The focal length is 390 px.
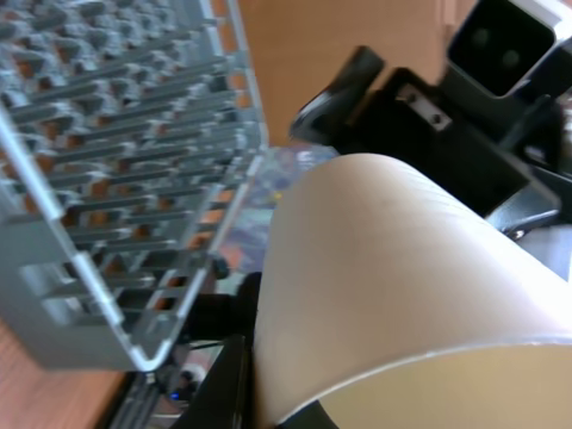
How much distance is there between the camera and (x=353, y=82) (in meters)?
0.222

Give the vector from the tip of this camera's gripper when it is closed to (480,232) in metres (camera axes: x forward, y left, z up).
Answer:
(0.004, -0.056, 0.029)

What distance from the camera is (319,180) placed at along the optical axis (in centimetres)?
13.9

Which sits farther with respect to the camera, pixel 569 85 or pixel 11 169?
pixel 11 169

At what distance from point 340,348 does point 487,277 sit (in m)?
0.034

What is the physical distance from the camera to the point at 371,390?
0.407 ft

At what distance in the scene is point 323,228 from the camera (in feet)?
0.364

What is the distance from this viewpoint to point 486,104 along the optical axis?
0.219 meters

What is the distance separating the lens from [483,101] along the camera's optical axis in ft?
0.721

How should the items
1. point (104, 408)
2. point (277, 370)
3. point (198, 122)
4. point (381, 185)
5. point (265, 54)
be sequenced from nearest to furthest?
point (277, 370) → point (381, 185) → point (104, 408) → point (198, 122) → point (265, 54)

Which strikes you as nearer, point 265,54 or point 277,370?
point 277,370

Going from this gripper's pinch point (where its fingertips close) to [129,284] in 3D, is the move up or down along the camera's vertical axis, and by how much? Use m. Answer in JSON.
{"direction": "down", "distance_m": 0.027}

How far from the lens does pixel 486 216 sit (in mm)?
214

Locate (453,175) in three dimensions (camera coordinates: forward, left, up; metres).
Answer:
(0.229, -0.095, 0.022)

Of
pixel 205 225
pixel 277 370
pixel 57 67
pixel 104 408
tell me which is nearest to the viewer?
pixel 277 370

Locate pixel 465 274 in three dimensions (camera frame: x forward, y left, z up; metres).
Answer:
(0.082, -0.037, -0.012)

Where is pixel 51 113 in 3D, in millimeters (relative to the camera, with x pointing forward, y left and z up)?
(315, 200, 86)

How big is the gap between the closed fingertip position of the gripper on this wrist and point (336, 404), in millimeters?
46

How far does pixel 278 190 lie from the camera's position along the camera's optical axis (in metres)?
1.029

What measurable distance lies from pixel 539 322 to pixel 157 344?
31.9 centimetres

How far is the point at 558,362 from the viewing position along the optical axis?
0.102m

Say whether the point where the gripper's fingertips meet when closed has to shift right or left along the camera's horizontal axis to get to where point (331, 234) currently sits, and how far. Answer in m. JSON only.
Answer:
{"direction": "right", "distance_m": 0.021}

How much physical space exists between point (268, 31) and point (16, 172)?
2.355 feet

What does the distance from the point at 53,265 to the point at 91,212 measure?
12.4 centimetres

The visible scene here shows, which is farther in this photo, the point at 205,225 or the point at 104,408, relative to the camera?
the point at 205,225

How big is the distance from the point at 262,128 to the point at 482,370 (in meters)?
0.622
